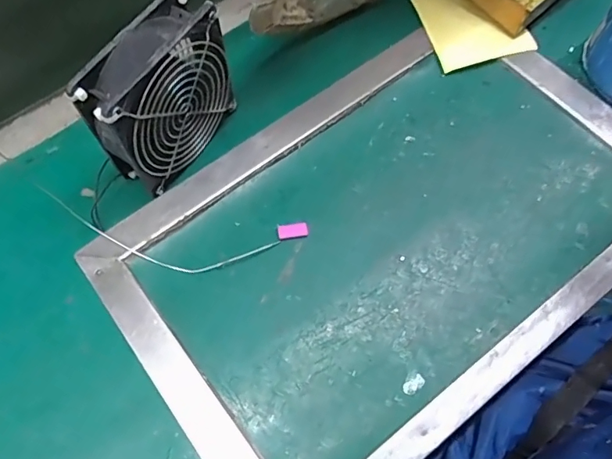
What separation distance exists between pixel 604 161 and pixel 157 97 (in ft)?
1.258

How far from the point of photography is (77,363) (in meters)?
0.364

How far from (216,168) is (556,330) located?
30.9 centimetres

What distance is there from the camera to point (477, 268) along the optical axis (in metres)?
0.390

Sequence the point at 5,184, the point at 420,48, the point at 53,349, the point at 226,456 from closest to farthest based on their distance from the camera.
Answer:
the point at 226,456
the point at 53,349
the point at 5,184
the point at 420,48

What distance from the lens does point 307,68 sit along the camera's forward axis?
1.611 ft

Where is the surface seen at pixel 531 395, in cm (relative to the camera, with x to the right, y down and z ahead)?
(19.6, 14.5, 40.9)

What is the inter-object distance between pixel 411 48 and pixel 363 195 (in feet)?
0.555

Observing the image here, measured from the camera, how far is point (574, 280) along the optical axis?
37.8 centimetres

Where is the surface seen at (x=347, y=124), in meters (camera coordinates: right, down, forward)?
(0.039, -0.097, 0.453)

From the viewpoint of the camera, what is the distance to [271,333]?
0.373 m

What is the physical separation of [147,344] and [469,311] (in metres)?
0.253

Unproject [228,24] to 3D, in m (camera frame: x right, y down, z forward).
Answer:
(-0.081, -0.213, 0.513)

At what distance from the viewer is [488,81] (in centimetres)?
47.0

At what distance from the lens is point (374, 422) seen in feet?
1.111

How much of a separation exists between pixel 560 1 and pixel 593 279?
0.986ft

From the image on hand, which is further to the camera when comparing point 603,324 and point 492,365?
point 603,324

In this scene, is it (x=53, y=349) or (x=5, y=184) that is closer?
(x=53, y=349)

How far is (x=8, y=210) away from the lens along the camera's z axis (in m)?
0.424

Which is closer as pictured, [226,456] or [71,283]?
[226,456]

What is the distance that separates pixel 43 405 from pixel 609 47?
0.565 m

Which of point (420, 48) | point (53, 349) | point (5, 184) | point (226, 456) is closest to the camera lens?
point (226, 456)

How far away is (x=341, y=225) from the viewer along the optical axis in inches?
16.26
